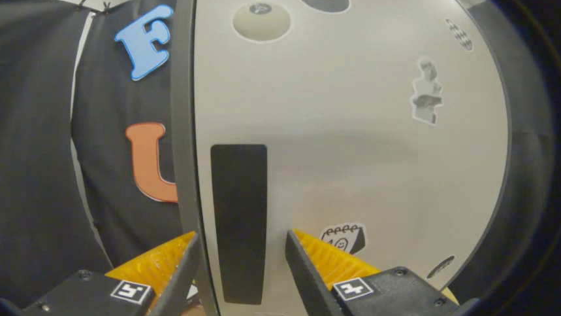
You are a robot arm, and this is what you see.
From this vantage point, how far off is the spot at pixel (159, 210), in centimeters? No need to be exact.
The spot at pixel (159, 210) sits about 72 centimeters away.

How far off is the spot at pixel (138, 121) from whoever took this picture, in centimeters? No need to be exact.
Looks like 68 centimeters.

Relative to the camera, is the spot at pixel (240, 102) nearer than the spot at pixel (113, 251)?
Yes

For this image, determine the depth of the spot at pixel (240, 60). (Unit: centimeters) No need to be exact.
Roughly 13 centimeters from the viewpoint.

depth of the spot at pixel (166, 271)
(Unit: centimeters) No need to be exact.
7 centimeters, roughly.

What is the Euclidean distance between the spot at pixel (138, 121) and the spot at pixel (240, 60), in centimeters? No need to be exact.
Just about 77 centimeters.

